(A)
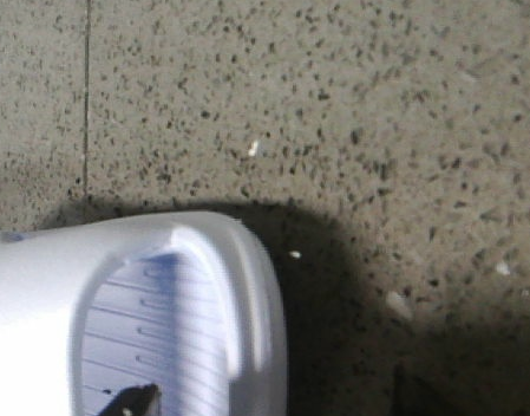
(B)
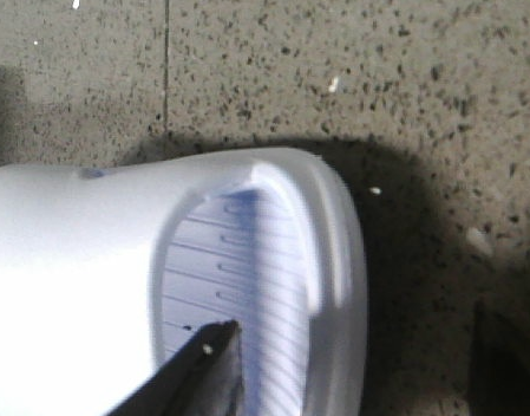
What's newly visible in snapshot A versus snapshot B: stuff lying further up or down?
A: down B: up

B: up

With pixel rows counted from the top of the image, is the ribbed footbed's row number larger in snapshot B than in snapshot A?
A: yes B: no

B: no

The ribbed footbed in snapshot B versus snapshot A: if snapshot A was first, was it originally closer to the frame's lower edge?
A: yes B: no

A: yes

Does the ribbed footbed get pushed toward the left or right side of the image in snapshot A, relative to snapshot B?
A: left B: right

A: left

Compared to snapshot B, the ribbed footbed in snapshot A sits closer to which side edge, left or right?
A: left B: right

A: left

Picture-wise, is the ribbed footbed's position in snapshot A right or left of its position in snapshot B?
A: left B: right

A: left

